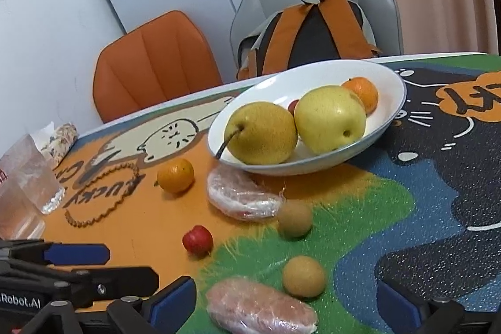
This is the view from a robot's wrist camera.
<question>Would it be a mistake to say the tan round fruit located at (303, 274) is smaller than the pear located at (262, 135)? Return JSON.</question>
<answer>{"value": "no"}</answer>
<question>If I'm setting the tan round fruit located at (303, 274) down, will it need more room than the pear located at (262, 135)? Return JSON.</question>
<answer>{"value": "no"}</answer>
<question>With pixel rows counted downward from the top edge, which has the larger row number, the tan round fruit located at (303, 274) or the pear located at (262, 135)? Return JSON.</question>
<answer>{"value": "the tan round fruit"}</answer>
